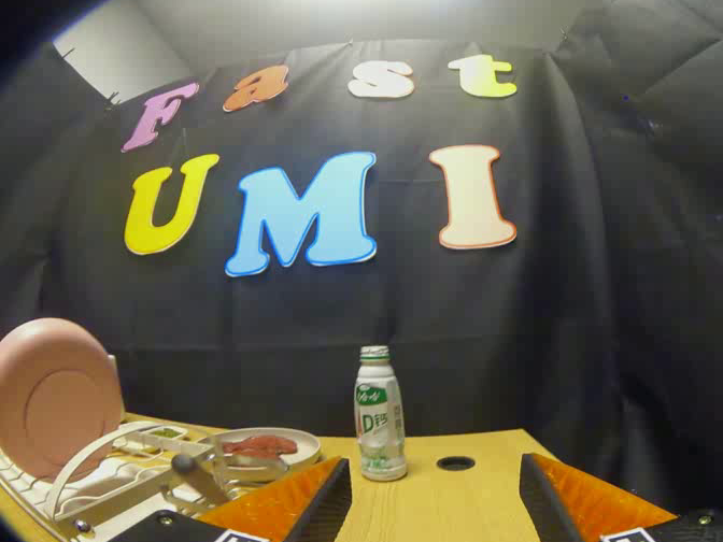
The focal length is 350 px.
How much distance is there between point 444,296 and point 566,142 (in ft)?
1.759

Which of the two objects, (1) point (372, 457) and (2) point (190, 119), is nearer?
(1) point (372, 457)

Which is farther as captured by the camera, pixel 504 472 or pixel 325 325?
pixel 325 325

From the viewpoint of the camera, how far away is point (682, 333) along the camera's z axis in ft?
1.282

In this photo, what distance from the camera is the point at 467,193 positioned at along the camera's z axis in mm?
729

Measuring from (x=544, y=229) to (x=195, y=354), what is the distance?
0.832 metres

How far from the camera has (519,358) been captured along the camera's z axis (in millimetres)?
603

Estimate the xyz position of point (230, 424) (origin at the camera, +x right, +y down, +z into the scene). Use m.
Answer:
(-0.303, 0.357, 0.662)

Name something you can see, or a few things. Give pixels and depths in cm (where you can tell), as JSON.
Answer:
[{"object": "dark-knobbed handle", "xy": [185, 465]}, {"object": "white dish rack", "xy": [65, 481]}, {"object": "pink plate", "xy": [52, 395]}, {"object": "milk bottle", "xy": [379, 416], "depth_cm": 38.0}]

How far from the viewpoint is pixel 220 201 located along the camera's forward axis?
0.850 m

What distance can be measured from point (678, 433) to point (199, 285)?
1041 millimetres

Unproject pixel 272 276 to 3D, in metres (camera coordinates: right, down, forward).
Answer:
(-0.193, 0.010, 0.750)

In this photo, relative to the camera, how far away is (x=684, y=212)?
410 millimetres

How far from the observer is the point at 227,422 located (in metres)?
0.665

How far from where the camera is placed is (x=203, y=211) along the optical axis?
0.850m

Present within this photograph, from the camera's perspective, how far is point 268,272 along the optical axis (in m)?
0.756

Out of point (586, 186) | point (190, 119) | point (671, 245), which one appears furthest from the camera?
point (190, 119)

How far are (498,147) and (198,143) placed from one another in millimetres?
861
